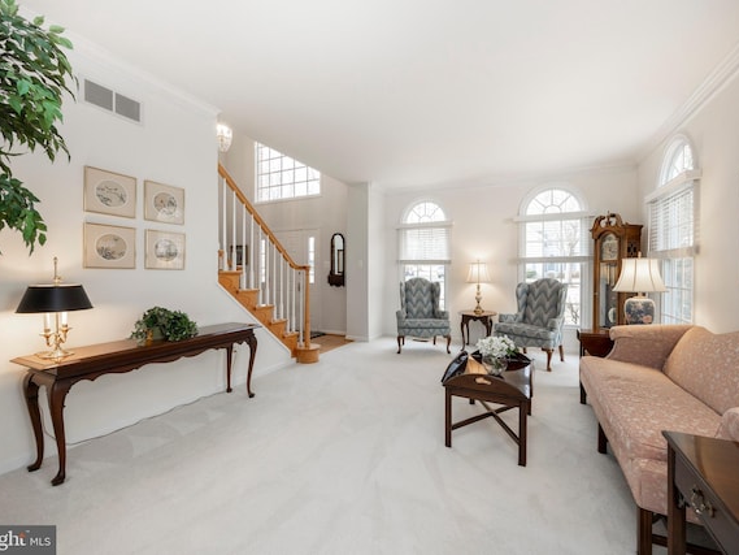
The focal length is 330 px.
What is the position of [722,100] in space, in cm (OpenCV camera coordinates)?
(267, -133, 238)

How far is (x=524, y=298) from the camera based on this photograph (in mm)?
4539

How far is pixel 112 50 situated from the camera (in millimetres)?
2455

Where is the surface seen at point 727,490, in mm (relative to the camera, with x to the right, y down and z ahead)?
(943, 559, 826)

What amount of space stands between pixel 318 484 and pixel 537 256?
14.6 feet

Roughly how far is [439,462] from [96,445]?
2.36 meters

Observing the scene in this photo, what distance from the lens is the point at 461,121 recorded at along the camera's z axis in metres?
3.32

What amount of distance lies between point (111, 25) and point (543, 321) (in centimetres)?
504

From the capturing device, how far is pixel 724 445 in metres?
1.05

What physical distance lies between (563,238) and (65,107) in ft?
18.3

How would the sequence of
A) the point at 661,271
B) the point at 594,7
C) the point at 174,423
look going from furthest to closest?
1. the point at 661,271
2. the point at 174,423
3. the point at 594,7

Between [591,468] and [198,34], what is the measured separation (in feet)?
12.3

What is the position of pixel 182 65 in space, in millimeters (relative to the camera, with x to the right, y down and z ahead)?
(-1421, -1619, 2583)

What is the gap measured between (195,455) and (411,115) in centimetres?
332

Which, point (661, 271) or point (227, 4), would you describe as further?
point (661, 271)

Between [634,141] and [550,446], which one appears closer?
[550,446]

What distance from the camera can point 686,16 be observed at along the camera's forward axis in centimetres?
190

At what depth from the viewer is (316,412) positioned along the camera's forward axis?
2.85 meters

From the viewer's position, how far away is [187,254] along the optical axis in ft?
10.3

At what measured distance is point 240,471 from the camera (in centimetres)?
203

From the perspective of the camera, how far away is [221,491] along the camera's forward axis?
1848 millimetres

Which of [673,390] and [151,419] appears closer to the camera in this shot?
[673,390]

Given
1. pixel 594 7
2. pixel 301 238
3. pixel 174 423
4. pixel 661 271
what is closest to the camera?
pixel 594 7
